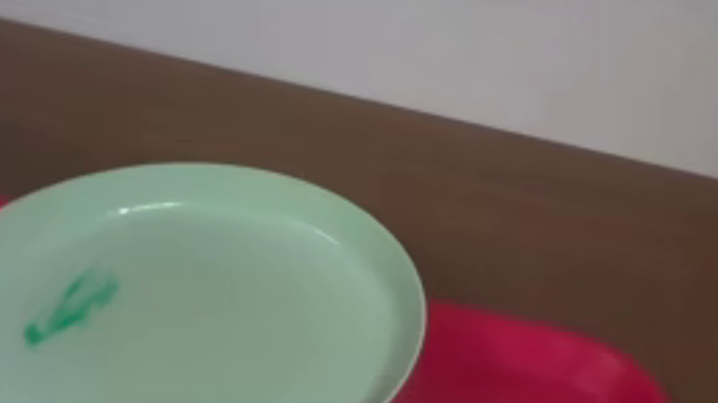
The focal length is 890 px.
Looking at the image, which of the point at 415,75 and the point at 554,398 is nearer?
the point at 554,398

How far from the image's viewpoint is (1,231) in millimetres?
399

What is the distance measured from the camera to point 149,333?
1.253ft

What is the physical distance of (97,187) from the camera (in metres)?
0.42

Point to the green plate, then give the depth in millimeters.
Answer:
(163, 330), 384 millimeters

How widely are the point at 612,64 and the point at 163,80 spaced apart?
0.30 m

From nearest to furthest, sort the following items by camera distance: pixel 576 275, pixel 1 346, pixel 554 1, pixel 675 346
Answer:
pixel 1 346
pixel 675 346
pixel 576 275
pixel 554 1

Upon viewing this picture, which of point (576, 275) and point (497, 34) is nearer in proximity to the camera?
point (576, 275)

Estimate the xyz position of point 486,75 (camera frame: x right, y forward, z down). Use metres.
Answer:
(0.090, 0.613, -0.087)

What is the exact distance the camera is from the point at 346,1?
0.62 meters

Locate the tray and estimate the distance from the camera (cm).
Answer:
[546, 401], 37.0 cm

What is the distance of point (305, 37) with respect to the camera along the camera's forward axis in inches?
25.05

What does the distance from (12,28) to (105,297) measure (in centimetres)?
34.8

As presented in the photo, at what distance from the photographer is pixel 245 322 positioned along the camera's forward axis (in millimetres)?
390

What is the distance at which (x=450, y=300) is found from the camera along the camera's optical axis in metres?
0.43

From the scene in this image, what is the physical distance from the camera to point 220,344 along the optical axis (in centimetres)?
37.9

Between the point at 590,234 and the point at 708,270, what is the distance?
7.1 cm

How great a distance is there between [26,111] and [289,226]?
0.22 meters

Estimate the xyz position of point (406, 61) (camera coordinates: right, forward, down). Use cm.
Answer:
(3.6, 62.4, -9.6)
